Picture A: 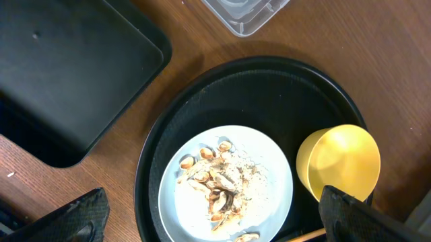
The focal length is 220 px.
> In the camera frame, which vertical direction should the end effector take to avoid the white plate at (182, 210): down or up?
Up.
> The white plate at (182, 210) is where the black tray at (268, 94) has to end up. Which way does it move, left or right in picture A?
Left.
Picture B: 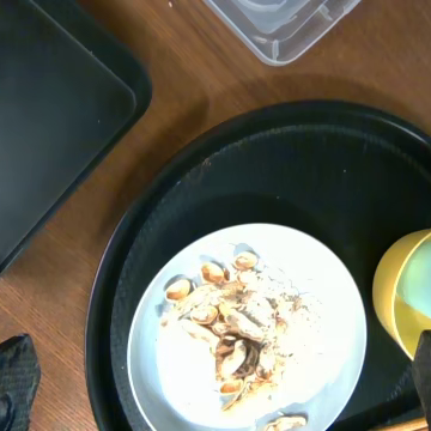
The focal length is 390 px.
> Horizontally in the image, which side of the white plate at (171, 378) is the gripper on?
Right.
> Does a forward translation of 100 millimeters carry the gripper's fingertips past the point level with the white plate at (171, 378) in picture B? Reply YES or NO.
NO.
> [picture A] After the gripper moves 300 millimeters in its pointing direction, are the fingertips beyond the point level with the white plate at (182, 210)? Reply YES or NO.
YES.
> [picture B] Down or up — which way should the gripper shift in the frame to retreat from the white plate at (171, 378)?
Up.
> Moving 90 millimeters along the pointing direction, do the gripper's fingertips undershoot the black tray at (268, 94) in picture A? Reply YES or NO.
YES.
